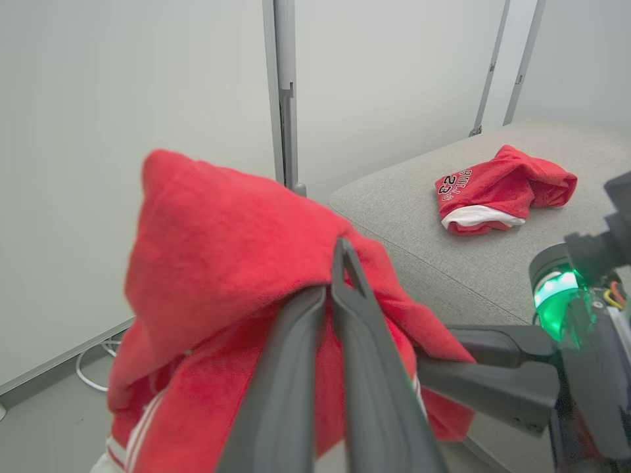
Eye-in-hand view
Give me the depth of the spot at (432, 182). (Unit: cm) 59.0
Where along the depth axis is the spot at (492, 43), counting from the camera? (Unit: cm) 120.9
how far is the spot at (119, 75) from the spot at (343, 96) in real life
(Unit: cm) 52.4
depth of the spot at (119, 75)
(Unit: cm) 51.8
From the camera, how far is the spot at (343, 96)? (Unit: cm) 84.5
Which is closer: the spot at (210, 43), the spot at (422, 57)? spot at (210, 43)
Camera-to-spot at (179, 50) range? (Unit: cm) 55.6
